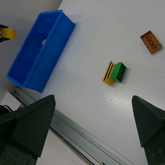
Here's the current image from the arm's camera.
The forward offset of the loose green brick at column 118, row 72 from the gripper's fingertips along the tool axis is 16.5 cm.
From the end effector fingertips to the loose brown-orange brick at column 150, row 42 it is 28.3 cm.
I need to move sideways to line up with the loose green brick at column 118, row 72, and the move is 5.7 cm to the right.
